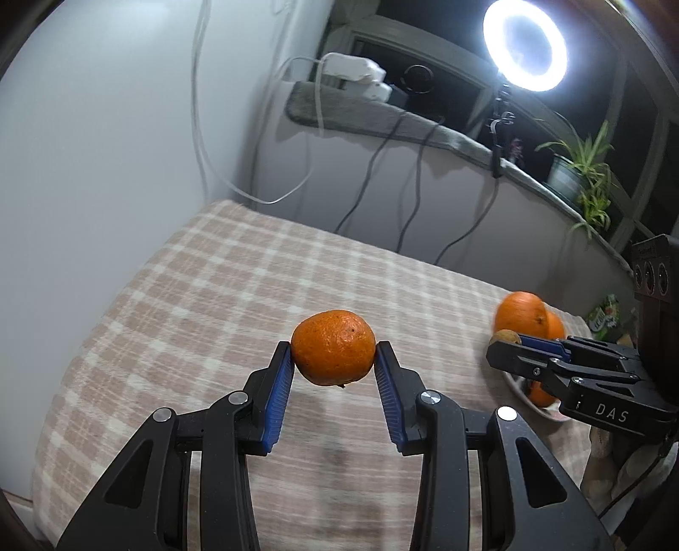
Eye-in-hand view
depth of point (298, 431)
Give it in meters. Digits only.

0.156

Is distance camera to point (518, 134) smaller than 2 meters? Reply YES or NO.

YES

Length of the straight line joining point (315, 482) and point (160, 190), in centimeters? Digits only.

29.5

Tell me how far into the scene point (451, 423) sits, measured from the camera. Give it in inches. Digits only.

2.5

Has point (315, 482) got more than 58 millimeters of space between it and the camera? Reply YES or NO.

YES

